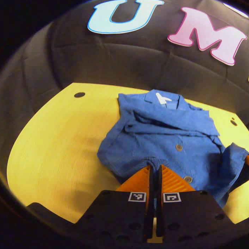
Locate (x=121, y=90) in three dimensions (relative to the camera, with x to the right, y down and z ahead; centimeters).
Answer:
(-2.3, -20.4, 57.2)

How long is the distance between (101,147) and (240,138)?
2.019 feet

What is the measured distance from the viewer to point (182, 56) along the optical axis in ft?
1.22

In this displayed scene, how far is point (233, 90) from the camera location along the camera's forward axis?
0.39 meters

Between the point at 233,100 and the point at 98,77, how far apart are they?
82.8cm

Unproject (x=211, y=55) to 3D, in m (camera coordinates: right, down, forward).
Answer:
(0.351, -0.381, 0.305)

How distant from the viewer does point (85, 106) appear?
454 millimetres

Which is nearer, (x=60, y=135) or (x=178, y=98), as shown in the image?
(x=60, y=135)

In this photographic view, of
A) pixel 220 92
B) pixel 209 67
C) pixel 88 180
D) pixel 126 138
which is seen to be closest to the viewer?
pixel 88 180

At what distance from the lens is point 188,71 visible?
0.42 metres

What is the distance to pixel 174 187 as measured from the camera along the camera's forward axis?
0.08m

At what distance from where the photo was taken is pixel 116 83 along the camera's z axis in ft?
1.91

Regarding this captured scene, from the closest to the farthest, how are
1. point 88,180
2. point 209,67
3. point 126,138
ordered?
point 88,180 < point 126,138 < point 209,67

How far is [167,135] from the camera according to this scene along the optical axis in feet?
1.05

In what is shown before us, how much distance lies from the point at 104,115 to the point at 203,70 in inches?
19.94

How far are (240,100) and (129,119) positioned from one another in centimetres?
72.3

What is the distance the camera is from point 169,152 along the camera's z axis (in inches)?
10.72

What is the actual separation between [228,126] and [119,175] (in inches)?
22.82

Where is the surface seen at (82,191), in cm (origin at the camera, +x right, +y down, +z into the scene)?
(-11.3, 16.7, 20.5)

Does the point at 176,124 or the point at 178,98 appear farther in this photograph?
the point at 178,98

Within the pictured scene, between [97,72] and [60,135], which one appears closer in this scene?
[60,135]

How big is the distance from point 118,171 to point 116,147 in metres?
0.08

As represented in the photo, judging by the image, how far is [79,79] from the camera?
59.2 cm
